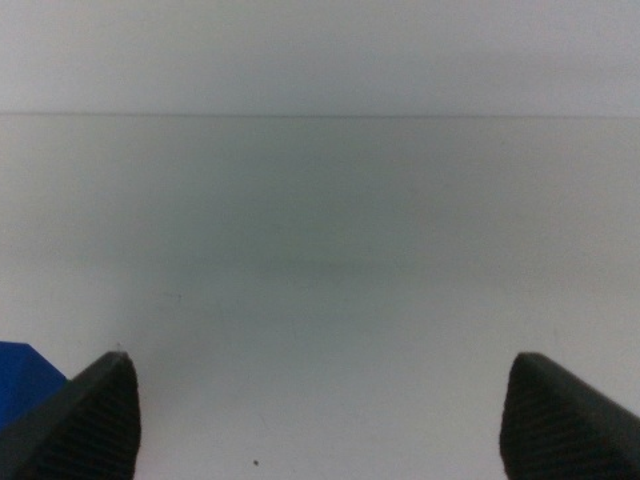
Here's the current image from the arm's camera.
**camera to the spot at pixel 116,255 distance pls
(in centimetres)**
That's 54.7 centimetres.

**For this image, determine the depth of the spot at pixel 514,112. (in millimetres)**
Somewhere near 607 millimetres.

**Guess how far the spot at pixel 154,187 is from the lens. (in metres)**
Estimated at 0.594 metres.

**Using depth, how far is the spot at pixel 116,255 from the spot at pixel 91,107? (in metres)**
Close to 0.183 metres.

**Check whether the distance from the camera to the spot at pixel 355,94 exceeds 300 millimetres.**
Yes.

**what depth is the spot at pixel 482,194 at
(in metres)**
Approximately 0.575 metres.

